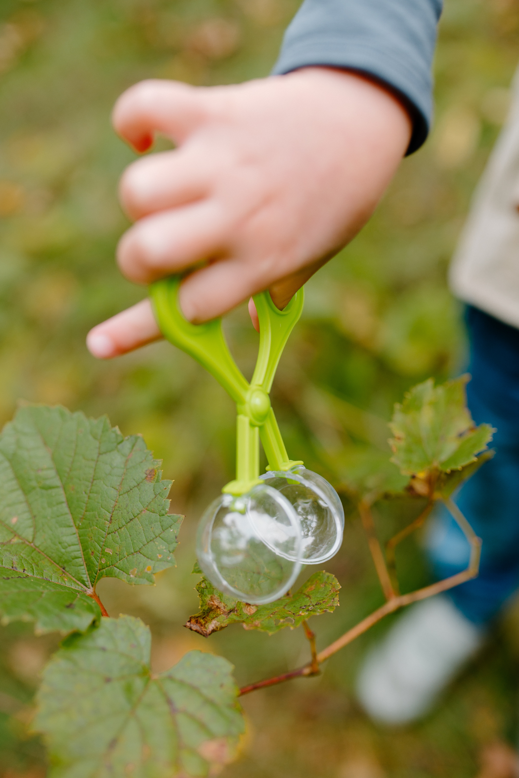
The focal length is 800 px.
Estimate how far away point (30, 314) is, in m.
0.696
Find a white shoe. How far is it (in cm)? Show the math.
Pixel: (416, 661)
Edge pixels: (369, 714), (459, 611)
Size in pixels = √((459 - 369)² + (714 - 611)²) = 137 px
Actual size ≈ 9.3 cm
Distance = focal length × actual size / size in pixels = 800 × 9.3 / 137 = 54.3 cm
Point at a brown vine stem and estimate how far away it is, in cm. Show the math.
Pixel: (391, 605)
Edge pixels: (240, 693), (480, 539)
Size in pixels = √((480 - 240)² + (693 - 539)²) = 285 px
Actual size ≈ 9.7 cm
Distance = focal length × actual size / size in pixels = 800 × 9.7 / 285 = 27.2 cm
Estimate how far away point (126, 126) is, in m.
0.216
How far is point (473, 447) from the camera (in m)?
0.267
